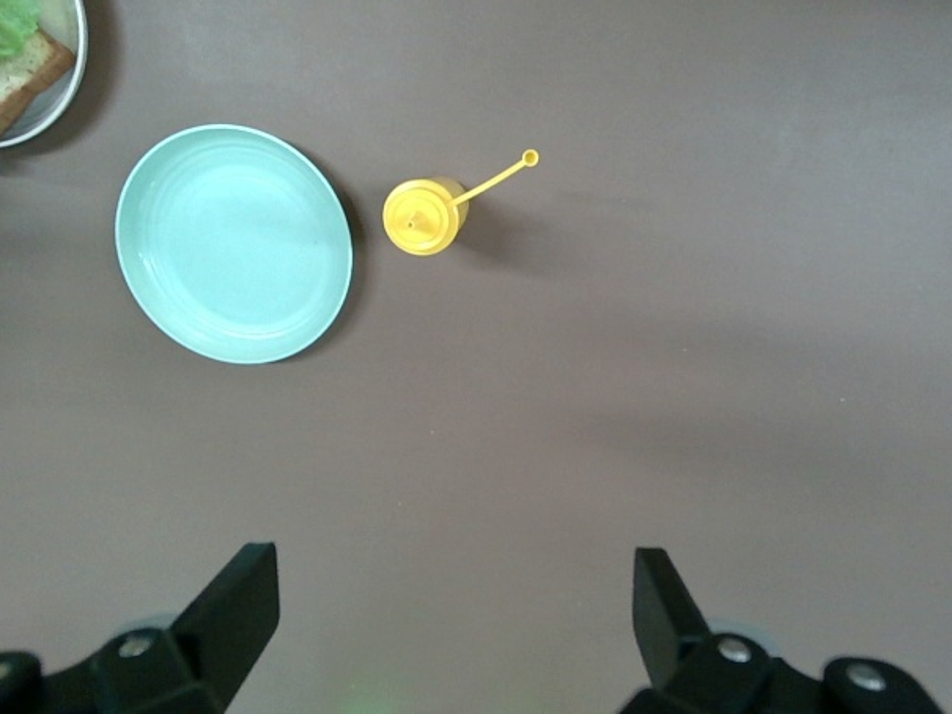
> How far from the tips of my gripper is the plate at pixel 233,233? I need it in mm. Just the number.
445
